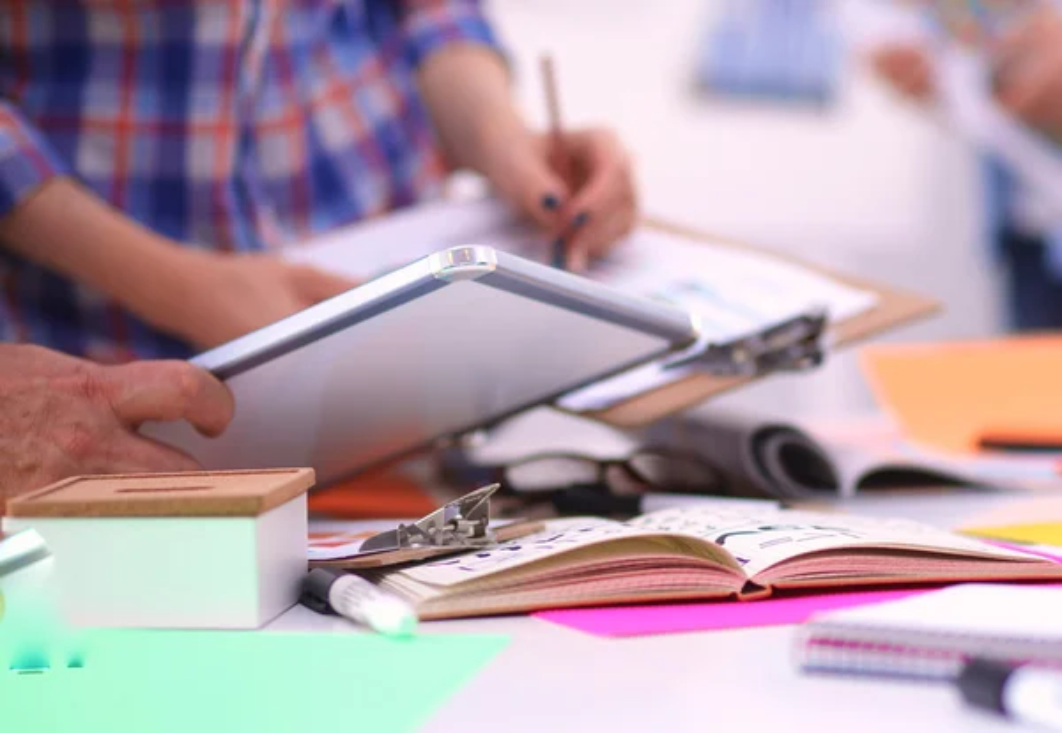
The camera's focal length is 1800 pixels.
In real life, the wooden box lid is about 11 centimeters long.
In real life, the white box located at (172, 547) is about 11 centimeters long.
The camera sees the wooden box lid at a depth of 67 centimeters.
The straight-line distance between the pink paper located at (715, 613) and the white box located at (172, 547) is 20 centimeters.
